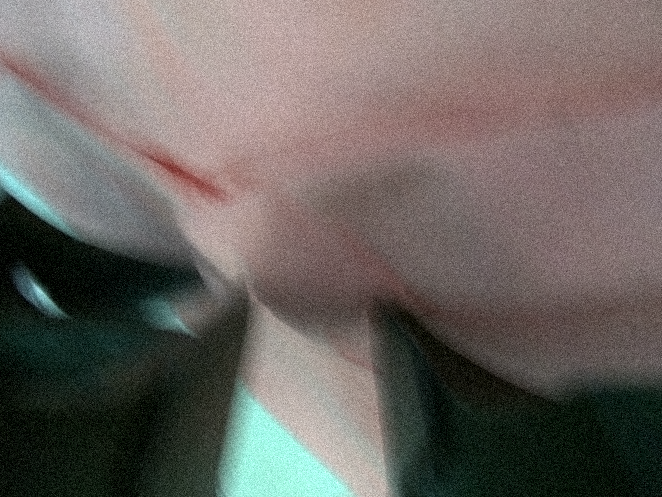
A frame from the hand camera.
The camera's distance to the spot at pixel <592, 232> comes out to 9.4 cm.
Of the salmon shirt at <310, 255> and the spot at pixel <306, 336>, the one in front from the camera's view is the salmon shirt at <310, 255>.
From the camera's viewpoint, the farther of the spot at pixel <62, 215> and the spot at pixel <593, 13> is the spot at pixel <62, 215>.
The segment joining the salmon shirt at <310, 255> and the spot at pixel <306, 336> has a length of 5.7 cm.
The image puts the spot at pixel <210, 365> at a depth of 9.6 cm.
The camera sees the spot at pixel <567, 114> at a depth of 8.9 cm.
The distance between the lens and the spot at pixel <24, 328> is 17.7 cm.
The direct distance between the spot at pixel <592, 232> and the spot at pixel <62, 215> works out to 36.1 cm.
